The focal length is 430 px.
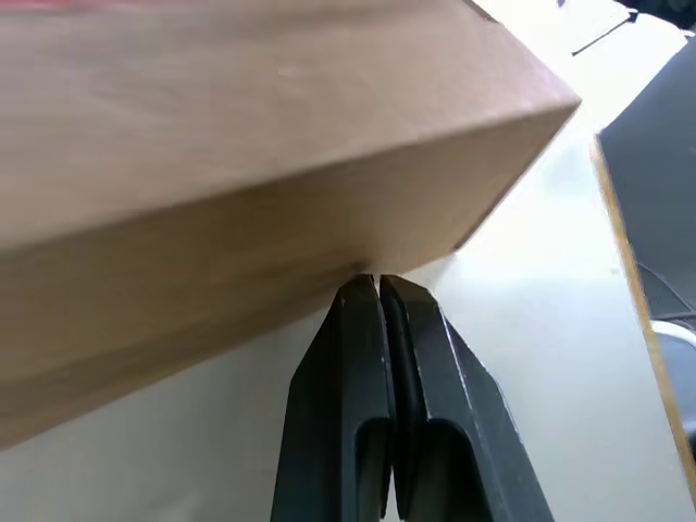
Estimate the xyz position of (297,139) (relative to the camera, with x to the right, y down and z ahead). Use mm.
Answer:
(-7, -16, 57)

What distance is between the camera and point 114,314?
61 mm

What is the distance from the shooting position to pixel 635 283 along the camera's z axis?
141mm

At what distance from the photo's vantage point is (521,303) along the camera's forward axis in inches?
4.92

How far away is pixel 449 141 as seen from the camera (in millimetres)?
66

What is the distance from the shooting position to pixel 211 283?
66mm

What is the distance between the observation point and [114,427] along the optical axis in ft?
0.286

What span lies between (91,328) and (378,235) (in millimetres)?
51

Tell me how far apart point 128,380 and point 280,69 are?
6.4 cm

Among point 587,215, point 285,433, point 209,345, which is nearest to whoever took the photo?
point 285,433

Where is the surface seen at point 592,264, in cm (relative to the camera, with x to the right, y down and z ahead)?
(8.2, 0.1, 14.2)

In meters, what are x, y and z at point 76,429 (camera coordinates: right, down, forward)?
(-0.055, 0.034, 0.086)

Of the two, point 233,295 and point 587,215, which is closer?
point 233,295

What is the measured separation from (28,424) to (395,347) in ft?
0.227

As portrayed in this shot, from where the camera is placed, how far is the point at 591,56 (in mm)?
226

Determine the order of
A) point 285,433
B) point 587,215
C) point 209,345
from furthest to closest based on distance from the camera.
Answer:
point 587,215 > point 209,345 > point 285,433

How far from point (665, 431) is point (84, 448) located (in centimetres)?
14.2

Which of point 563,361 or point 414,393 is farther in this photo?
point 563,361

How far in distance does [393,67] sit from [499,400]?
0.054 m

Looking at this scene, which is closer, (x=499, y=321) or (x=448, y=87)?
(x=448, y=87)

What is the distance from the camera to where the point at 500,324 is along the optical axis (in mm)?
119

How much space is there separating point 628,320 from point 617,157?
0.085 metres

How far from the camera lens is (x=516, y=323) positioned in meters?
0.121
